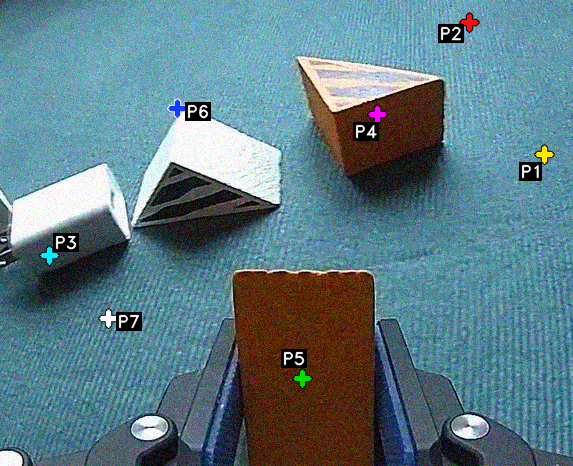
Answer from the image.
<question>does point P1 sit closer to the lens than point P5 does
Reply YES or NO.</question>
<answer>NO</answer>
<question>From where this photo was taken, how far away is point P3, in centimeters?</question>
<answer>That's 16.4 cm.</answer>
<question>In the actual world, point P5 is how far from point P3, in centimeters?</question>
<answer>I get 11.0 cm.</answer>
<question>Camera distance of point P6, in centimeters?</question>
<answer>About 22.7 cm from the camera.</answer>
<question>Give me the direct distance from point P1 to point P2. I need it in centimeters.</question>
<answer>Roughly 10.0 cm.</answer>
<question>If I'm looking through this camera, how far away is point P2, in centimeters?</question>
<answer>Close to 22.3 cm.</answer>
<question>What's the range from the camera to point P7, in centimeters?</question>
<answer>Maybe 15.9 cm.</answer>
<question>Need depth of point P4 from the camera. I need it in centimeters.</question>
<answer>Around 15.7 cm.</answer>
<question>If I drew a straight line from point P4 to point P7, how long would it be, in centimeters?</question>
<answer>11.3 cm or so.</answer>
